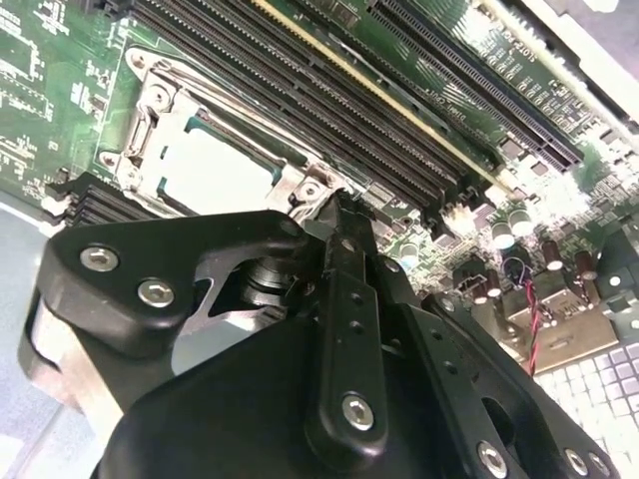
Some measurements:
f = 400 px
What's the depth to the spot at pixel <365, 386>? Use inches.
3

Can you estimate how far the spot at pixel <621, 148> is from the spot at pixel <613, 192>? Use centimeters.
2

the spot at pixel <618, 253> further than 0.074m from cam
Yes.

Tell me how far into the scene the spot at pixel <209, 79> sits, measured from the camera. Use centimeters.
15

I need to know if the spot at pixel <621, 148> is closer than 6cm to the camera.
No.

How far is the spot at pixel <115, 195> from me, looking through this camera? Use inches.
8

